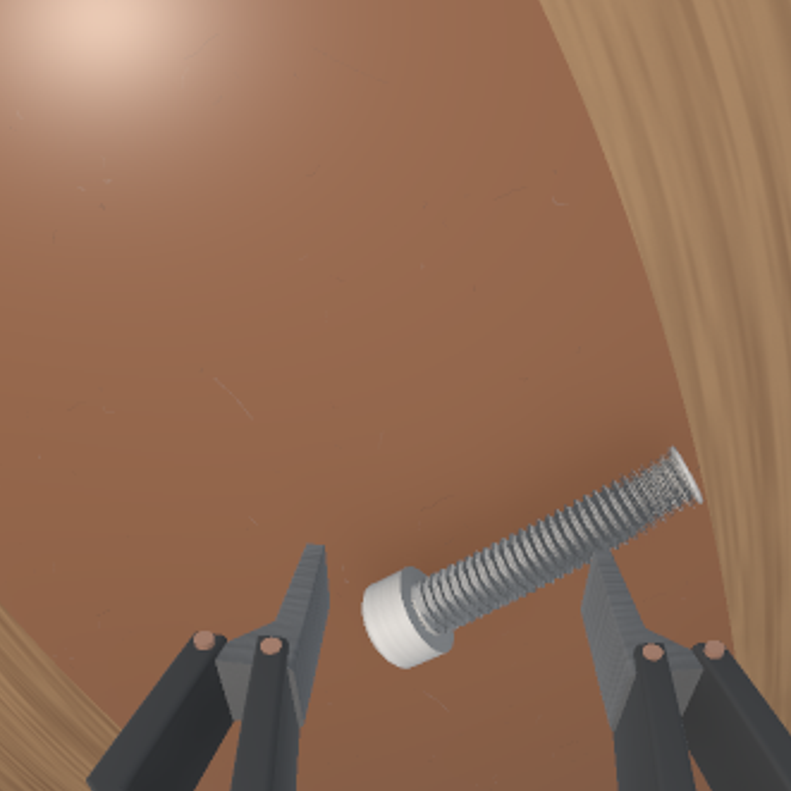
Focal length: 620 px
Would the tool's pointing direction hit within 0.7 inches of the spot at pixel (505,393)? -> no
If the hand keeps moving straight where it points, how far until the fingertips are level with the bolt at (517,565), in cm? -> 1.6 centimeters
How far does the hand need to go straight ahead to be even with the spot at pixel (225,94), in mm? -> 35 millimeters
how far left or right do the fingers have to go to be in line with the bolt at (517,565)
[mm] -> 18 millimeters right
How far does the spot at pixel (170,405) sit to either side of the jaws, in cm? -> 8.9 centimeters left
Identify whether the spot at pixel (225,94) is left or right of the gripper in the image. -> left
